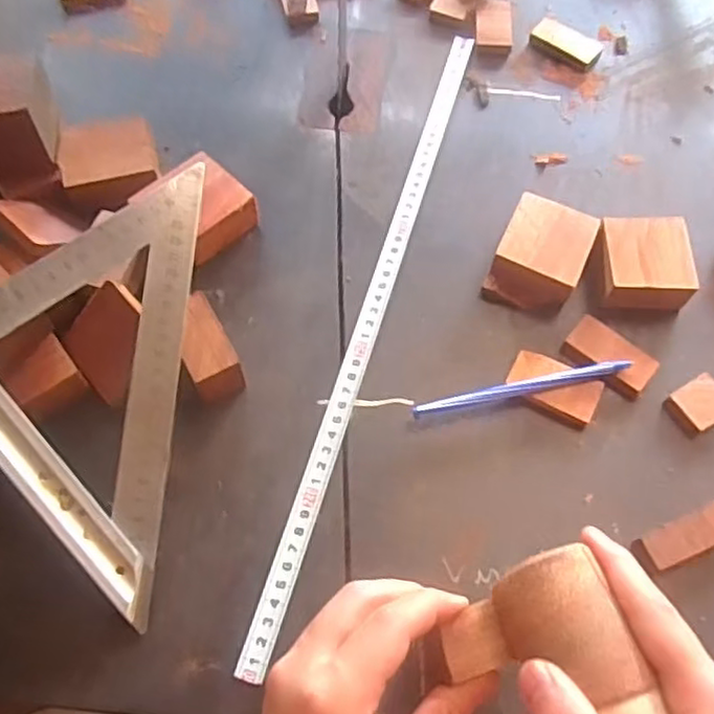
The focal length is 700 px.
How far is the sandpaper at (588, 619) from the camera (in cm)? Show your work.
Edge pixels: (536, 555), (616, 713)
Actual span across the view ~ 7.3 cm
Apparent span = sqrt((616 - 536)**2 + (713 - 555)**2) = 177 px
Distance = focal length * actual span / apparent span = 700 * 7.3 / 177 = 28.9 cm
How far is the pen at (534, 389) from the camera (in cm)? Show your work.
Edge pixels: (413, 412), (631, 364)
Actual span across the view ~ 13.6 cm
Apparent span = sqrt((631 - 413)**2 + (412 - 364)**2) = 223 px
Distance = focal length * actual span / apparent span = 700 * 13.6 / 223 = 42.7 cm
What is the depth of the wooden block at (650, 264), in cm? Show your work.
Edge pixels: (601, 264), (695, 264)
Actual span across the view ~ 6.2 cm
Apparent span = 695 - 601 = 94 px
Distance = focal length * actual span / apparent span = 700 * 6.2 / 94 = 46.2 cm
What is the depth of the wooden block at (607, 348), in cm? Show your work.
Edge pixels: (571, 330), (648, 383)
Actual span across the view ~ 5.8 cm
Apparent span = sqrt((648 - 571)**2 + (383 - 330)**2) = 93 px
Distance = focal length * actual span / apparent span = 700 * 5.8 / 93 = 43.7 cm
